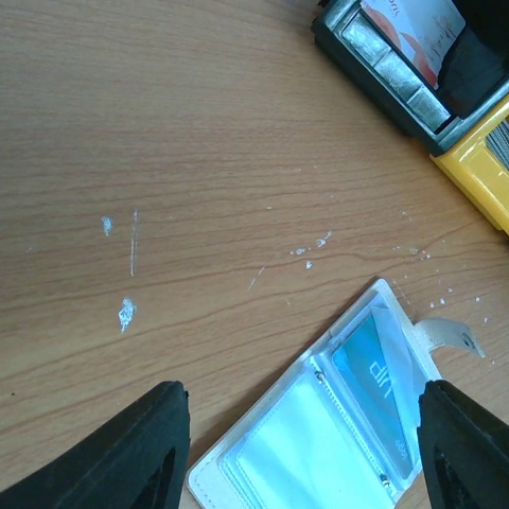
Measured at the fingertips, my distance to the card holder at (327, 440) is 13 centimeters.
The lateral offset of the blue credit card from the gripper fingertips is 3 centimeters right.
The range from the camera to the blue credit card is 23 centimeters.
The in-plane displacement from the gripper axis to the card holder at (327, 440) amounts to 1 centimeter right and 10 centimeters down.
